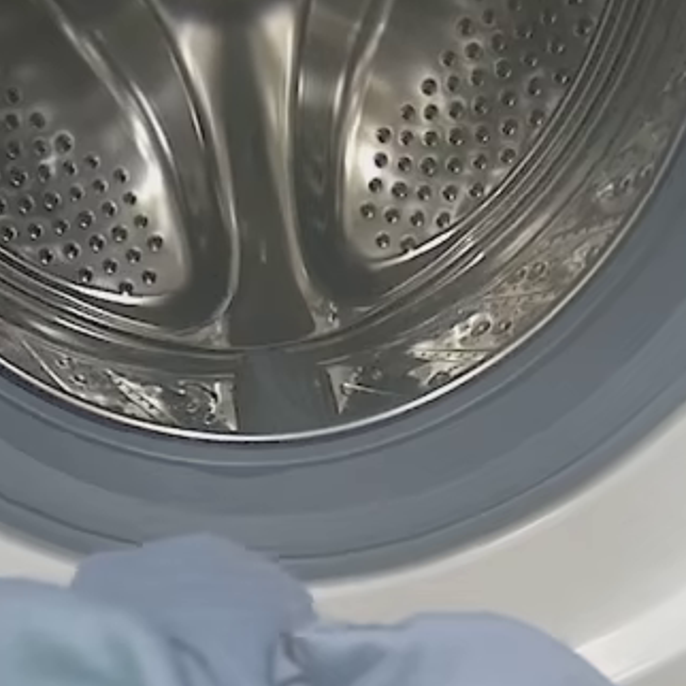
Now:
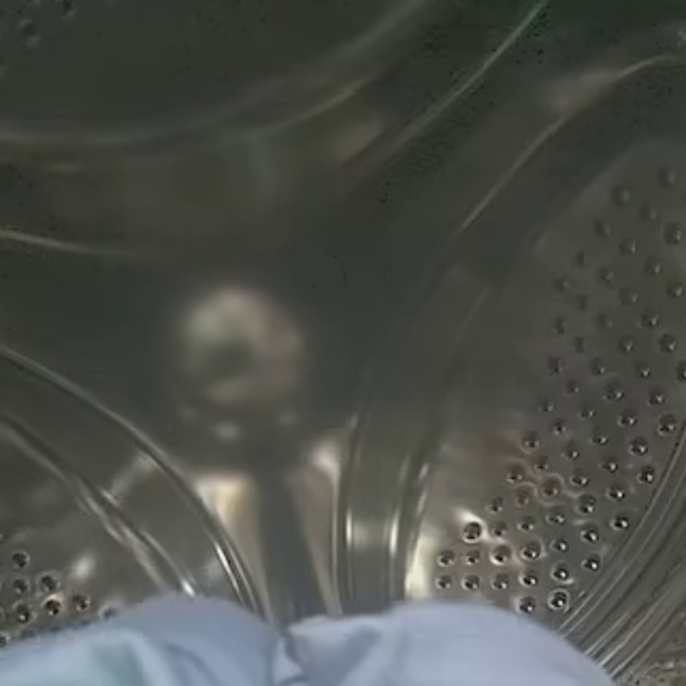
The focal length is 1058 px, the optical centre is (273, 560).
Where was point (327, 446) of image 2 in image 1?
[285, 1]
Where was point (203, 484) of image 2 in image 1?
[180, 30]
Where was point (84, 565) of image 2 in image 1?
[74, 94]
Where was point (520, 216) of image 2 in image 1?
out of view
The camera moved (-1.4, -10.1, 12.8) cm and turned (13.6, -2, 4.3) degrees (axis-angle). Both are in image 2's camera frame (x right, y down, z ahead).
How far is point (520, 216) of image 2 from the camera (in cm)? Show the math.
Match in image 1: out of view, so can't triangulate
Estimated depth ≈ 42.7 cm
